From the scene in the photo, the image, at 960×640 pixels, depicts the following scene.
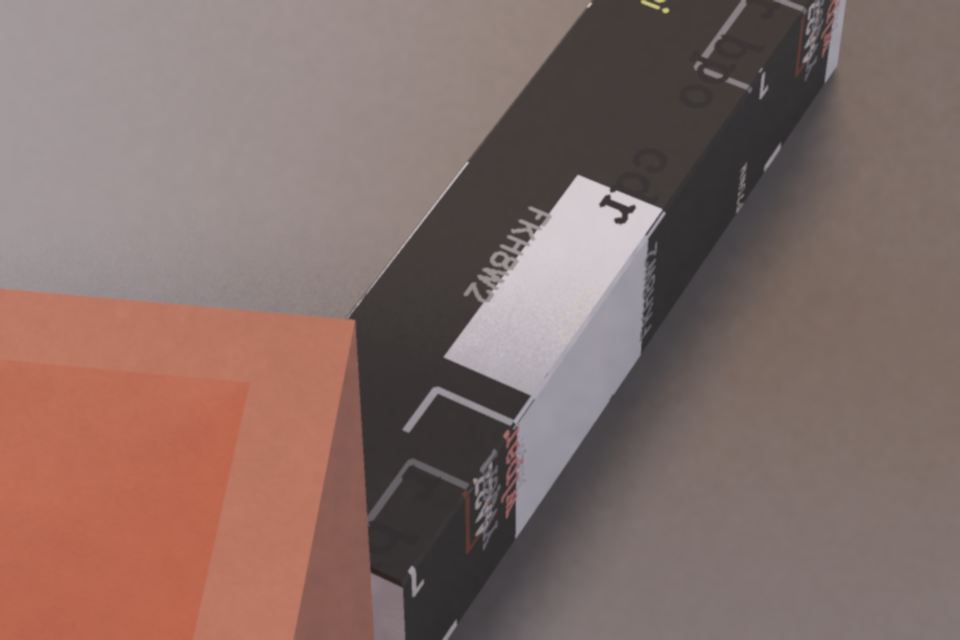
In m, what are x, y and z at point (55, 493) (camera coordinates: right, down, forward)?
(-0.054, 0.022, 0.352)

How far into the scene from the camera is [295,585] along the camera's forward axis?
12.23 inches

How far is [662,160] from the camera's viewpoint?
23.53 inches

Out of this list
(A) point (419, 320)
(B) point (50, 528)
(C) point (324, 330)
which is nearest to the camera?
(C) point (324, 330)

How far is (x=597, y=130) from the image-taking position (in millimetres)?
604

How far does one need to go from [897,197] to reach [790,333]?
0.164 feet

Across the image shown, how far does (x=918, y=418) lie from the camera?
0.604 meters

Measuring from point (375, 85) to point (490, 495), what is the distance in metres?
0.151

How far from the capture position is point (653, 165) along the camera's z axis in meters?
0.597

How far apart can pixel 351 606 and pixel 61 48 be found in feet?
1.141

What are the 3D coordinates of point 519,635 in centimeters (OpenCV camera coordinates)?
(0.8, 6.5, 56.8)

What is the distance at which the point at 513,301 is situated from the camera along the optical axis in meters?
0.572

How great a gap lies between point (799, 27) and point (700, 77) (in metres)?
0.030

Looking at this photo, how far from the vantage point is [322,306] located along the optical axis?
0.625 m

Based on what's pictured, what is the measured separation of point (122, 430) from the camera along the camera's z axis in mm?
340

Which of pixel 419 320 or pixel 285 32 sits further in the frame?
pixel 285 32

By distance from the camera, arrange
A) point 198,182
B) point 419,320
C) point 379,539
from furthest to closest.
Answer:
1. point 198,182
2. point 419,320
3. point 379,539

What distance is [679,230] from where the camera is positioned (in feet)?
1.981

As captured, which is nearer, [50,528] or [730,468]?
[50,528]

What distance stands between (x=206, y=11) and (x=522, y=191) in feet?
0.434

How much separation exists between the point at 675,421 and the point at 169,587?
0.828 ft

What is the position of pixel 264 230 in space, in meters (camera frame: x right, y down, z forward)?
(-0.050, -0.021, 0.640)
